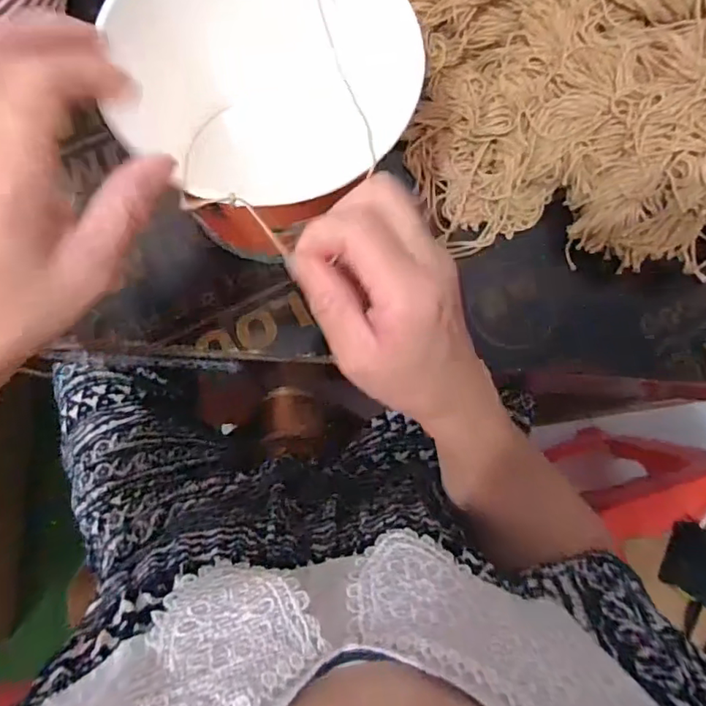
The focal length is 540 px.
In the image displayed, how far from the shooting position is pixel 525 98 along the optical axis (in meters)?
0.37

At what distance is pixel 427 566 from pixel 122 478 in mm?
405

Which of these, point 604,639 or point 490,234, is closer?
point 604,639

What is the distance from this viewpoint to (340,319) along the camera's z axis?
254 mm

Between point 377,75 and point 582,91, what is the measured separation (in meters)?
0.18

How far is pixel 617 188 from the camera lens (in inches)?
14.13

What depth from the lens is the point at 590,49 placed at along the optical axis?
0.36 m

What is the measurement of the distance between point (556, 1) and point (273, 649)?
441mm

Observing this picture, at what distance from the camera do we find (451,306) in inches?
9.80

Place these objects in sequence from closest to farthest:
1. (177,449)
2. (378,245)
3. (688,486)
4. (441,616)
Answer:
(378,245) → (441,616) → (177,449) → (688,486)

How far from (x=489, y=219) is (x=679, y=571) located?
0.54 m

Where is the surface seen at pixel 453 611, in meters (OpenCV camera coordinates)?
(0.047, 0.122, 0.274)

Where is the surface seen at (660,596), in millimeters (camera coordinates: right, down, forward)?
(361, 284, 686)

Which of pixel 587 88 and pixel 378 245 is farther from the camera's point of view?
pixel 587 88

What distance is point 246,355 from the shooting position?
376 mm

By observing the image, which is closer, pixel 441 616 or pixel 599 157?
pixel 441 616

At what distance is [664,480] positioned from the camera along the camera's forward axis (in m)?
0.87

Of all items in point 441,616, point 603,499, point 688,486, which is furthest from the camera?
point 603,499

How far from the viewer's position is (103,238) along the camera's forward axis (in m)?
0.21

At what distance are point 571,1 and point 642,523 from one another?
0.69 metres

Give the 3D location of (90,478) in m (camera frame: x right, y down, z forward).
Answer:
(-0.283, 0.132, 0.589)

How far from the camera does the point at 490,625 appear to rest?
0.891 feet

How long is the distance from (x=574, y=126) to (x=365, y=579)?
31.7 cm
